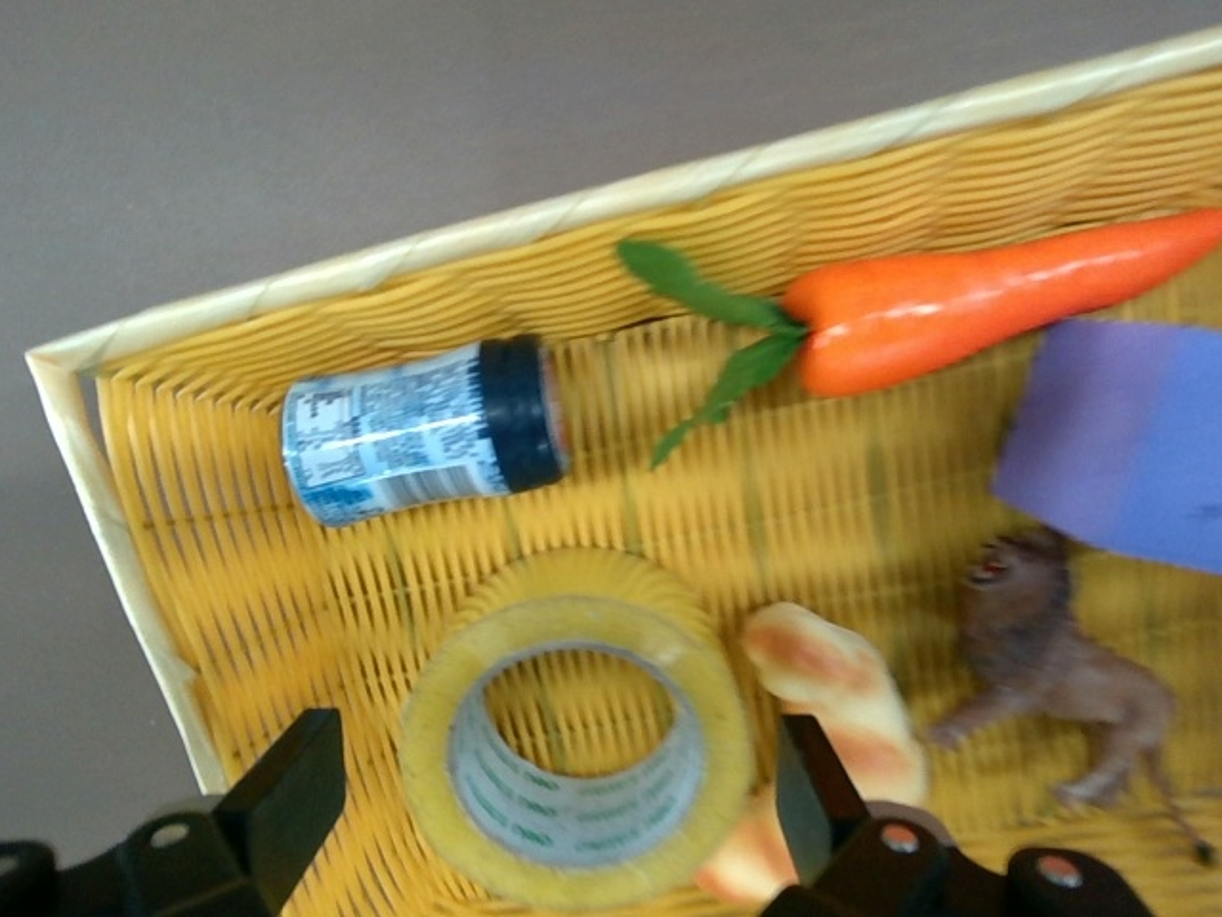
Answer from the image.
After the striped croissant toy at pixel <835, 711> and the purple block at pixel <1127, 444> trade places, the purple block at pixel <1127, 444> ends up on which side of where it started in the image, left or right?
(a) right (b) left
(b) left

Is the striped croissant toy at pixel <835, 711>'s pixel column index in the image lower than the little jar at pixel <424, 430>'s?
(a) no (b) yes
(a) no

Which direction word would guide someone correctly about where the purple block at pixel <1127, 444> is relative to the tape at pixel <579, 749>, right or left?
(a) left (b) right
(b) right

Suppose the carrot at pixel <984, 297> is centered in the frame; which way should the camera turn to center the tape at pixel <579, 749> instead, right or left?
(a) left (b) right
(a) left

To slide the little jar at pixel <424, 430> toward the carrot at pixel <984, 297>, which way do I push it, left or right, from the camera's view?
(a) left (b) right
(b) right

